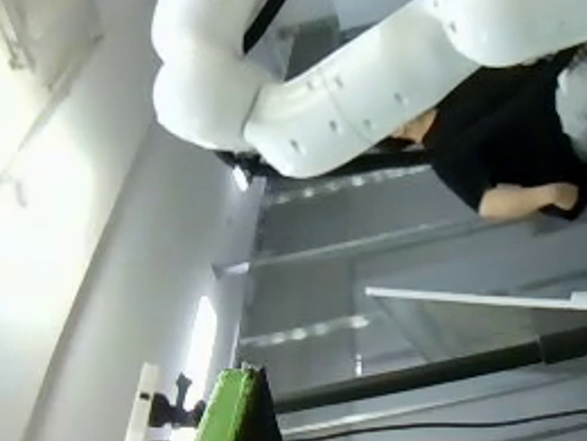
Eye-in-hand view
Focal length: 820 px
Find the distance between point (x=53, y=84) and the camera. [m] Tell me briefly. It's roughly 2.97 m from the lens.
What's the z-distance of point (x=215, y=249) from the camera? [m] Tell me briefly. Around 4.21 m.
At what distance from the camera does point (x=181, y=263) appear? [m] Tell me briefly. It's about 3.81 m away.
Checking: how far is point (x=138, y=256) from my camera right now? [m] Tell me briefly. That's 3.41 m.
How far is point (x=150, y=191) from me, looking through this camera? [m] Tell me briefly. Looks like 3.64 m.
